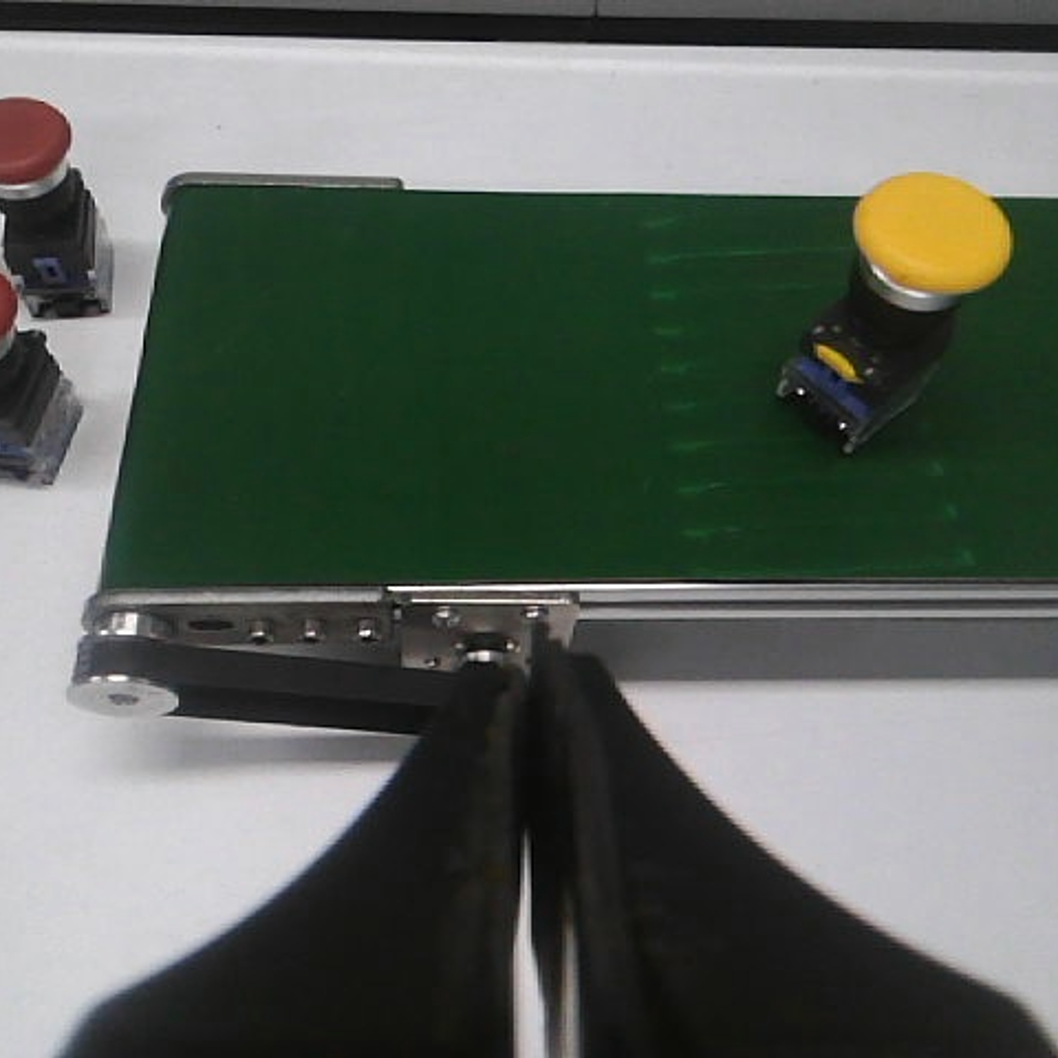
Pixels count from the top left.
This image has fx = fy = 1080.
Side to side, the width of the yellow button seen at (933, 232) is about 37mm.
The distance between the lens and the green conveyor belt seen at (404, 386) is 327mm.
